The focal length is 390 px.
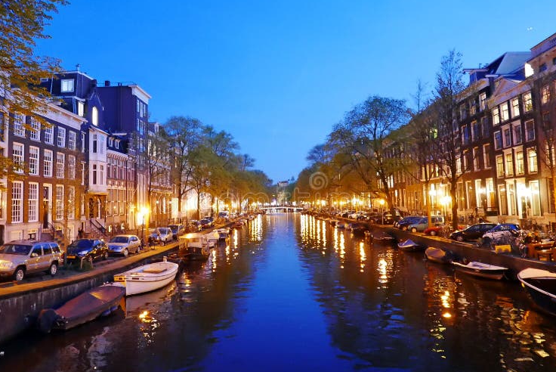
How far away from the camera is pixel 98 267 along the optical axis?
2573 cm

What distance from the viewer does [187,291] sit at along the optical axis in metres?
24.0

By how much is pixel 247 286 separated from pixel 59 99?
15.3 m

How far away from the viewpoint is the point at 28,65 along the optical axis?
13977mm

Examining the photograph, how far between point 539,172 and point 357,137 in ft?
80.9

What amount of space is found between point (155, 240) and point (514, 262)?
3340 cm

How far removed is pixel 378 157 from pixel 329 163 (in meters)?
16.5

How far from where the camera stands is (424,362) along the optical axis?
12641mm

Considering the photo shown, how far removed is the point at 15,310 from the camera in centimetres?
1518

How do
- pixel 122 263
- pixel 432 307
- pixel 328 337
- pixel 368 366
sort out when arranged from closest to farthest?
pixel 368 366
pixel 328 337
pixel 432 307
pixel 122 263

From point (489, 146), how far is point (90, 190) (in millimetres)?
52269

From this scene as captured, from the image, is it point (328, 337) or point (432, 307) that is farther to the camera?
point (432, 307)

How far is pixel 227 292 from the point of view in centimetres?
2339

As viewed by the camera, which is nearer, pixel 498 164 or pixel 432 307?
pixel 432 307

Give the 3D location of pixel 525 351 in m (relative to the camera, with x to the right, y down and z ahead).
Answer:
(8.54, 5.73, 13.37)

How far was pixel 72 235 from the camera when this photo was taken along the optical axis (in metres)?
41.2

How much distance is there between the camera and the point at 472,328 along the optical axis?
1613 cm

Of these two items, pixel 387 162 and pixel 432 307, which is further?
pixel 387 162

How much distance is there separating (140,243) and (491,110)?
1833 inches

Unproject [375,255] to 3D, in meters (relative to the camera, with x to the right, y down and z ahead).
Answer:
(9.87, 7.07, 38.98)

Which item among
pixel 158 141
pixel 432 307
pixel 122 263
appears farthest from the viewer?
pixel 158 141

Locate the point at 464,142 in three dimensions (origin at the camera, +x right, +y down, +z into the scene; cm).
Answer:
(2814, -655, 5888)

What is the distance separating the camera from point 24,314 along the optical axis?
15656 mm
